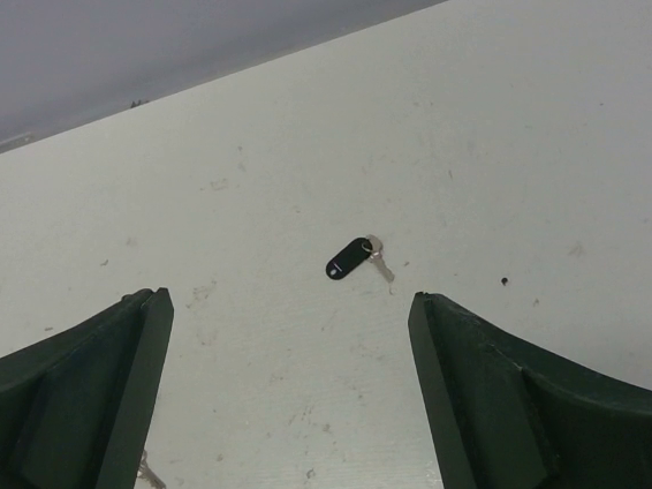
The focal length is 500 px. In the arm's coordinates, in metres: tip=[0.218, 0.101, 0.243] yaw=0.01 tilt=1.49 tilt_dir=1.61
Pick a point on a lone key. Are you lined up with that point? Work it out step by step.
Lone key: at (153, 479)
Going straight down, the gripper lands at: (423, 461)
Error right in the picture ≈ -0.218 m
Error up in the picture ≈ 0.001 m
Picture right, in the arm's axes = (cos(yaw), sin(yaw)) = (cos(0.01), sin(0.01)) = (1.000, 0.010)
Picture up, in the arm's axes = (-sin(yaw), cos(yaw)) = (-0.010, 1.000)
Move = error right · picture right + error up · picture up = -0.218 · (1.000, 0.010) + 0.001 · (-0.010, 1.000) = (-0.218, -0.001) m
New position = tip + move = (0.218, 0.101) + (-0.218, -0.001) = (0.000, 0.100) m
Length of the move = √((-0.218)² + (-0.001)²) = 0.218 m
Lined up (within 0.02 m)? 0.218 ≥ 0.02, so no
